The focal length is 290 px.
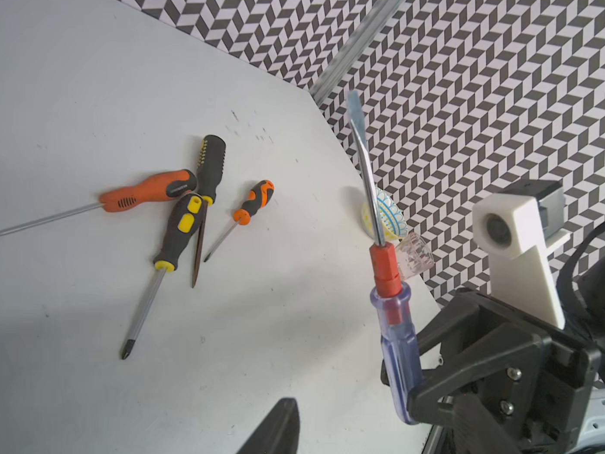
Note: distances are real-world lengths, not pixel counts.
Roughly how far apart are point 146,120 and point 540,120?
67.9cm

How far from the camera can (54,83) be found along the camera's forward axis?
341mm

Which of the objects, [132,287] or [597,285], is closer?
[597,285]

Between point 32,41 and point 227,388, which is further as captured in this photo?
point 32,41

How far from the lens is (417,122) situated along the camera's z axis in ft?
2.23

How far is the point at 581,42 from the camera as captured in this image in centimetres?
46.5

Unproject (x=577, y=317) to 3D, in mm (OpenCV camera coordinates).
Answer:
(200, 61, 175)

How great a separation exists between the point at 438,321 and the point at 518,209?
0.08 m

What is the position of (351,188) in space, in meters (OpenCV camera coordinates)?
(0.119, -0.081, 0.663)

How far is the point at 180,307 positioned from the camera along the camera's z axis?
0.28 metres

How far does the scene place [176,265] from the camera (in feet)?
0.95

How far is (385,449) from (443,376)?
248 millimetres

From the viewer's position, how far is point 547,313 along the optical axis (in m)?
0.15

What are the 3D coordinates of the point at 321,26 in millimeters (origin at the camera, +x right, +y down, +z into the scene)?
(51, -416, 661)

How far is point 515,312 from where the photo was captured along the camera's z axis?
6.47 inches

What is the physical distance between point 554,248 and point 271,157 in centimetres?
43.0

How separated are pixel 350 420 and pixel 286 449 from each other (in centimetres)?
28.2

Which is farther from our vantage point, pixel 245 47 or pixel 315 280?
pixel 245 47

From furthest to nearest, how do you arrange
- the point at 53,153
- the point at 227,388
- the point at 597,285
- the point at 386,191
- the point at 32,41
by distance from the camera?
the point at 386,191 > the point at 32,41 > the point at 53,153 > the point at 227,388 > the point at 597,285

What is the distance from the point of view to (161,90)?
0.43m

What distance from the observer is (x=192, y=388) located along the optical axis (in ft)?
0.83

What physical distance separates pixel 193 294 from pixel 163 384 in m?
0.07

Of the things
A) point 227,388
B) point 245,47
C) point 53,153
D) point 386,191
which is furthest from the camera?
point 386,191
